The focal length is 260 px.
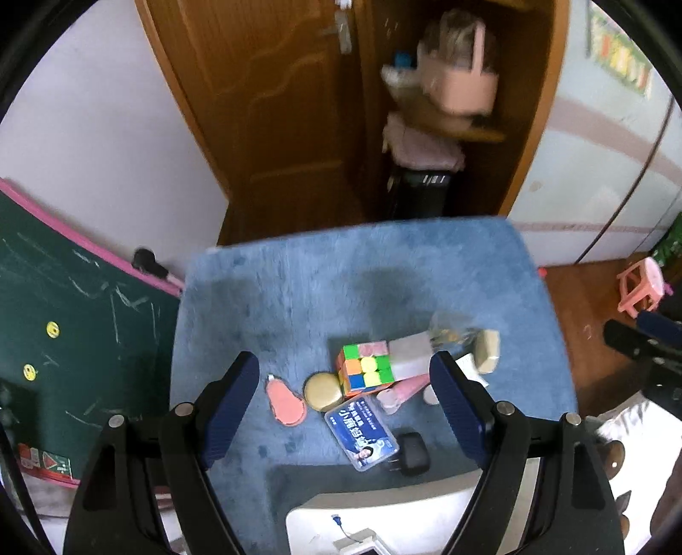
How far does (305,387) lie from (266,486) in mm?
159

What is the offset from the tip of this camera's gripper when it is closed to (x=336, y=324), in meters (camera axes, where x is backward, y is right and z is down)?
(-0.236, -0.007, 0.020)

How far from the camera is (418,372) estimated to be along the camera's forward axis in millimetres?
294

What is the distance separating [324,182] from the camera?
1340 mm

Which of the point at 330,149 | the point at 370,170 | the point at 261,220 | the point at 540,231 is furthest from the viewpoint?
the point at 261,220

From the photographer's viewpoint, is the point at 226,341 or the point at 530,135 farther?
the point at 530,135

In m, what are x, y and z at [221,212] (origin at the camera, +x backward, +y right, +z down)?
(-1.292, -0.662, -0.397)

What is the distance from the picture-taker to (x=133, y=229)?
2.164ft

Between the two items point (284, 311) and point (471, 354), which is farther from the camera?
point (284, 311)

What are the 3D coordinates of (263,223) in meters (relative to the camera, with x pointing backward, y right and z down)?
(-1.381, -0.433, -0.345)

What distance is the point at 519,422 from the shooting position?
0.06 m

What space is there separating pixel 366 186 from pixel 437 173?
55.3cm

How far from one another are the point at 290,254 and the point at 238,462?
338 millimetres

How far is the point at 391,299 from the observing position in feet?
1.23

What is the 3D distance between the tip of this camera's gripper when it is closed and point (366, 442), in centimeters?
19.6

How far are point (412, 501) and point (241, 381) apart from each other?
0.22 meters

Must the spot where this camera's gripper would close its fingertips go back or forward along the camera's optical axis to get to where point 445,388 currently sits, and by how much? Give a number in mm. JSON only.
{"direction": "back", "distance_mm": 40}

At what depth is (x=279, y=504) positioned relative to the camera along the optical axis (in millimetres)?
250

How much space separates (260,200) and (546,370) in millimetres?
1502

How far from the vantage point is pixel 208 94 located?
31.64 inches

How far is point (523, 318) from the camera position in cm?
33.0

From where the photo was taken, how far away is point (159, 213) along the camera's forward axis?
0.80 m

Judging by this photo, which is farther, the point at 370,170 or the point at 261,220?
the point at 261,220

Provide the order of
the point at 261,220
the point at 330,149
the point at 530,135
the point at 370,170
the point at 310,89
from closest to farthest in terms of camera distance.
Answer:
the point at 530,135 → the point at 310,89 → the point at 330,149 → the point at 370,170 → the point at 261,220

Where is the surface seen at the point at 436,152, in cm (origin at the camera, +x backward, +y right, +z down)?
(-81.0, 33.8, -47.6)

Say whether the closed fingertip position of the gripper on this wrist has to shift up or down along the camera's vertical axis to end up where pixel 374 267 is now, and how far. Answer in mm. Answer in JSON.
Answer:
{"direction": "up", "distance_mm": 63}

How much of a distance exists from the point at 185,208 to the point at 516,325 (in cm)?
121.3
